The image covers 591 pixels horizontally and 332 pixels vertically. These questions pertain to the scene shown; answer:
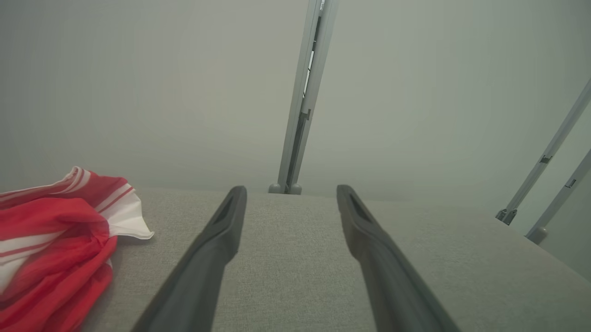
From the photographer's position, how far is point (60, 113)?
56.9cm

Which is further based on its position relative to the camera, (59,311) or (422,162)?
(422,162)

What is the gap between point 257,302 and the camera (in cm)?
24.8

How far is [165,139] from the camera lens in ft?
2.123

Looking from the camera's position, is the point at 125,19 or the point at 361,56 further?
the point at 361,56

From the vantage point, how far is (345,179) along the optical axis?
81.5 centimetres

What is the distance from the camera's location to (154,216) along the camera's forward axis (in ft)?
1.139

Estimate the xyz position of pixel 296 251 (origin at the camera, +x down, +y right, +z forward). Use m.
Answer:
(0.107, 0.002, 0.326)

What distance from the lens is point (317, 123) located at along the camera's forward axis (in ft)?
2.318

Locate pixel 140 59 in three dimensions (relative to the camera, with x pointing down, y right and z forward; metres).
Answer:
(-0.290, -0.380, 0.545)

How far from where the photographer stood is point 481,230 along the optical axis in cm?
49.4

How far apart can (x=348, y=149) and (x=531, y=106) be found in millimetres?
689

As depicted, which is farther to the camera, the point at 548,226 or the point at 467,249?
the point at 548,226

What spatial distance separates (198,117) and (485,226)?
0.785 metres

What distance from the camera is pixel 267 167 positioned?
0.740m

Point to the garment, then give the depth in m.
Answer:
[51, 240], 0.215 m

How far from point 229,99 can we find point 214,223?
1.988 ft

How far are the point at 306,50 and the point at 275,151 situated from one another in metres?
0.299
